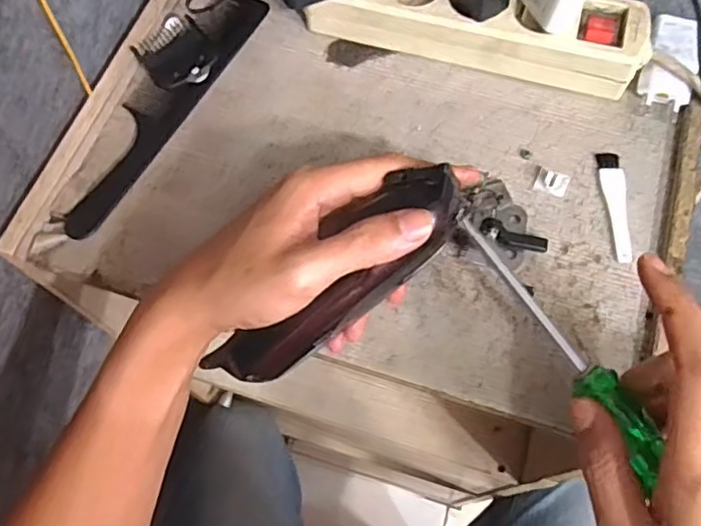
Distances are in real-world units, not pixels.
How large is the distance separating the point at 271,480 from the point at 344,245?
0.500 meters

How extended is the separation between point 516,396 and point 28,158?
0.332 m

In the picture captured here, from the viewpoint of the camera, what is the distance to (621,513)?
254 mm

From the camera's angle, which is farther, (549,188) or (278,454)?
(278,454)

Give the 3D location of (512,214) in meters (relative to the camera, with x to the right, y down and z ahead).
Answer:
(0.102, -0.030, 0.383)

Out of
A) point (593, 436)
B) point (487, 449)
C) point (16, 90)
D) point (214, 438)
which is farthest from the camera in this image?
point (214, 438)

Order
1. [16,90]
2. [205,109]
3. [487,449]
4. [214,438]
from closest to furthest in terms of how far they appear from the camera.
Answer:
[16,90], [205,109], [487,449], [214,438]

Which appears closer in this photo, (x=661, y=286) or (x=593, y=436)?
(x=661, y=286)

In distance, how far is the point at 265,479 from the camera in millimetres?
704

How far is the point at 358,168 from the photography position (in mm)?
321

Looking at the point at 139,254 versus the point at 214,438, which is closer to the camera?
the point at 139,254

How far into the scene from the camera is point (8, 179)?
384mm

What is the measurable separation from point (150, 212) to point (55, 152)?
0.075 metres

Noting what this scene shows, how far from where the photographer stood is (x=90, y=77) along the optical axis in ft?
1.393

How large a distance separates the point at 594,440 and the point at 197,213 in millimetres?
270

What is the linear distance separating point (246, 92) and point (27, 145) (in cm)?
14.2

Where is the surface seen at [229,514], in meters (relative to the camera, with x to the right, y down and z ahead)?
(-0.127, 0.266, 0.654)

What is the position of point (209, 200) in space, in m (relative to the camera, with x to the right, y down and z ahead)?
(-0.091, -0.040, 0.404)

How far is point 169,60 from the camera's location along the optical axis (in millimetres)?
439

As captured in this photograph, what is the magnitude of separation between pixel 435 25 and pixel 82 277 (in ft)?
0.910

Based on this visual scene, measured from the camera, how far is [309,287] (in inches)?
11.68

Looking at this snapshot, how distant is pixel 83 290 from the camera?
0.459 meters

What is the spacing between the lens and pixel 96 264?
0.385 metres
